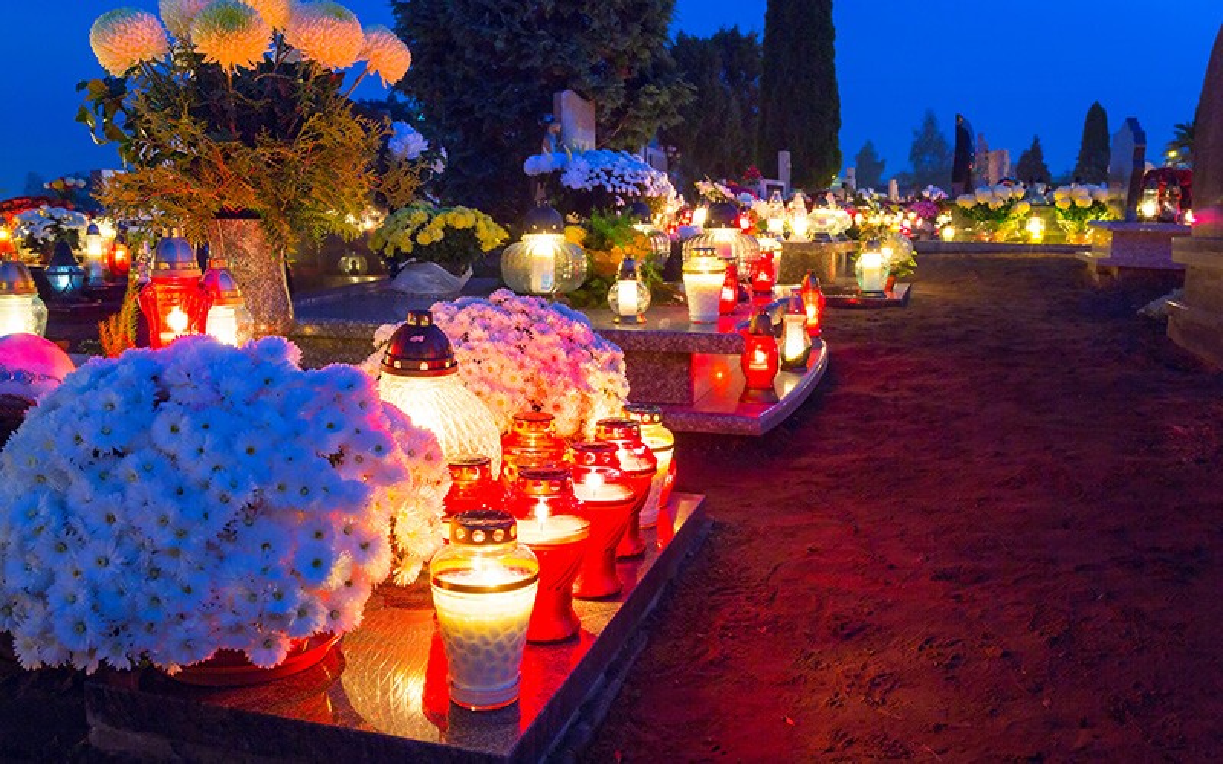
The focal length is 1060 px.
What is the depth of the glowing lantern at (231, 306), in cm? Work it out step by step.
Edges: (222, 259), (227, 343)
Actual size ≈ 28.3 cm
Size in pixels = sqrt((227 - 222)^2 + (343 - 259)^2) = 84 px
Depth = focal length * actual size / size in pixels = 1060 * 28.3 / 84 = 357.1 cm
